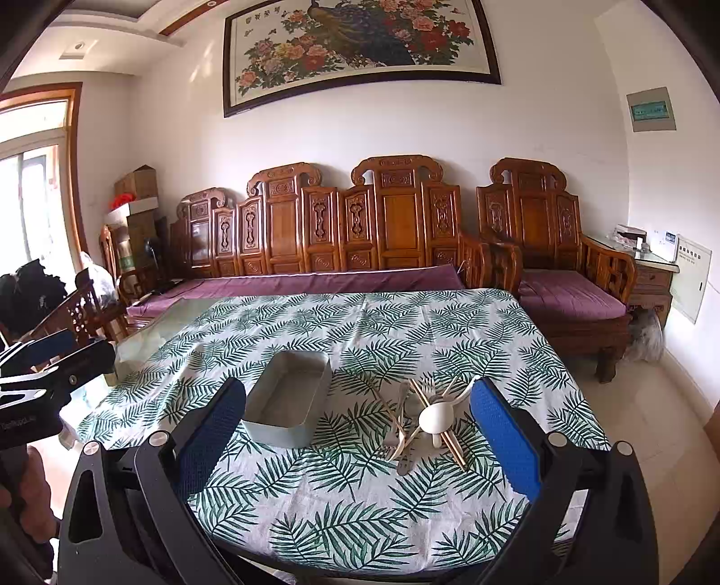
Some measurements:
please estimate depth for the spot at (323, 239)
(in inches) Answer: 63.1 in
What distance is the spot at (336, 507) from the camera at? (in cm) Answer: 29.6 cm
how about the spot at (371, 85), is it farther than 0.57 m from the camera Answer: yes
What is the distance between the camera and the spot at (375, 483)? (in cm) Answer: 32.9 cm
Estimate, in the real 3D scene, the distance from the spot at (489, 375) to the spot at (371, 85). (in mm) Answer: 1646 mm
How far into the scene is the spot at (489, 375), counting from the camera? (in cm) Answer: 51.0 cm
